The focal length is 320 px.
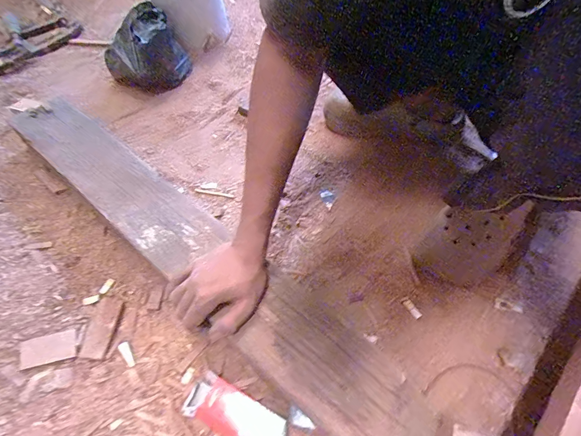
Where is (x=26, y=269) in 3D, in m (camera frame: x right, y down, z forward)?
(-0.423, 0.083, 0.521)

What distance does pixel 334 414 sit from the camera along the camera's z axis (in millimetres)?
344

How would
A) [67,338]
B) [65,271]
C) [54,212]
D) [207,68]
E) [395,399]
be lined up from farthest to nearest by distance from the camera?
[207,68] > [54,212] > [65,271] > [67,338] > [395,399]

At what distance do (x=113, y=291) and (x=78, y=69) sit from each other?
646 mm

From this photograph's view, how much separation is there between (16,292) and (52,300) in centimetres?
5.8

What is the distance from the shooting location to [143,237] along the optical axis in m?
0.475

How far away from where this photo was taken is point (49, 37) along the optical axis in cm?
87.3

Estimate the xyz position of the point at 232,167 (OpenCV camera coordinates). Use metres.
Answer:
(-0.117, -0.103, 0.656)

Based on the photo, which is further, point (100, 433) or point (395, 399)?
point (100, 433)

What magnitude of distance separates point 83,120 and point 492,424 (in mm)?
856

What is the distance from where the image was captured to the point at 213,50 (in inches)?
33.81

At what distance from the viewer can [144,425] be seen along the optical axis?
1.356 ft

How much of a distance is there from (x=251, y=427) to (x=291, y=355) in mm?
104

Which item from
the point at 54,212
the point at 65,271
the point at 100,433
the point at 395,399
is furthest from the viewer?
the point at 54,212

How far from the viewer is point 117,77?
28.17 inches

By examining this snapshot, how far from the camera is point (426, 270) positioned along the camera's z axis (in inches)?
20.22

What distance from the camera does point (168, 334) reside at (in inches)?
18.80

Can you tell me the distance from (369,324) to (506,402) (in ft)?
0.618

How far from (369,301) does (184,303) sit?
26.7 centimetres

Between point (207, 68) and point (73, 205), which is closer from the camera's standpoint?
point (73, 205)

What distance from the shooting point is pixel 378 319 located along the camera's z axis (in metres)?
0.476

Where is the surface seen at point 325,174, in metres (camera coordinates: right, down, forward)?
(0.067, -0.084, 0.629)

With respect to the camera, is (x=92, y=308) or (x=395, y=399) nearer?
(x=395, y=399)
